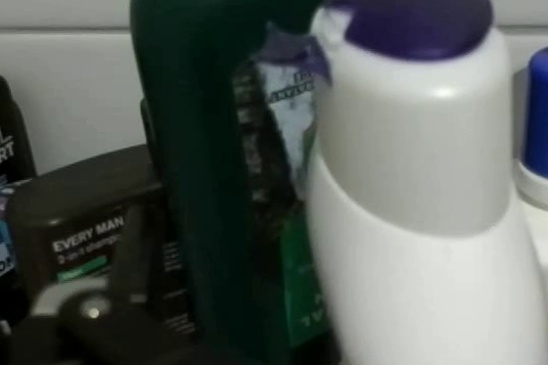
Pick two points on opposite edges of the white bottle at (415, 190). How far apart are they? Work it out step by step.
True size ≈ 3.6 cm
Endpoints: (307, 207), (511, 176)
Size in the image = √((511 - 307)² + (207 - 176)²) = 206 px
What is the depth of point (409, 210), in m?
0.117
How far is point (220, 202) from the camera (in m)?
0.206
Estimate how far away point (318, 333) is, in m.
0.234
